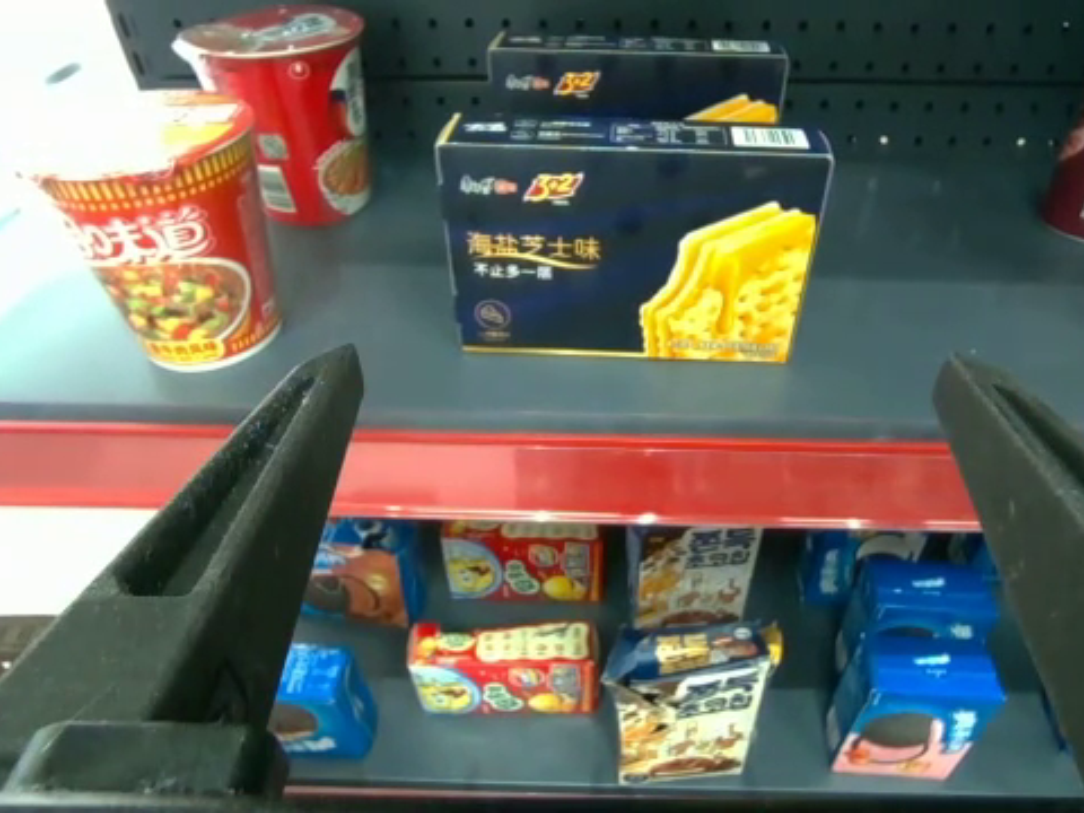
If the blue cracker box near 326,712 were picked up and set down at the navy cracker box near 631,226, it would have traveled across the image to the right.
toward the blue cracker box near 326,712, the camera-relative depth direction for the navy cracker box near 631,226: farther
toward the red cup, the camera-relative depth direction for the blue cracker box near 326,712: closer
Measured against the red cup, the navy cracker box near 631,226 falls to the right in the image.
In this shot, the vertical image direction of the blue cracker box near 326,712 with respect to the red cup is down.
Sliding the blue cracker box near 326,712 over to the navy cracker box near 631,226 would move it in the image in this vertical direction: up.
